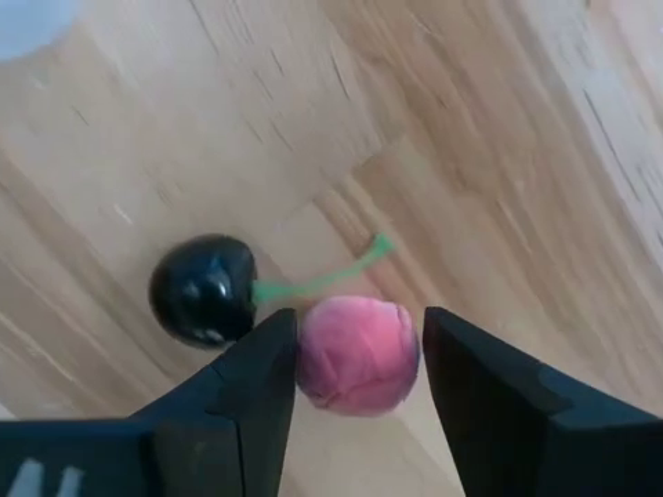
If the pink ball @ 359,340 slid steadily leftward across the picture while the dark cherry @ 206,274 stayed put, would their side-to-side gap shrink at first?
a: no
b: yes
b
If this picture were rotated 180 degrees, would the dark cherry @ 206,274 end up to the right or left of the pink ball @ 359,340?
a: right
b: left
a
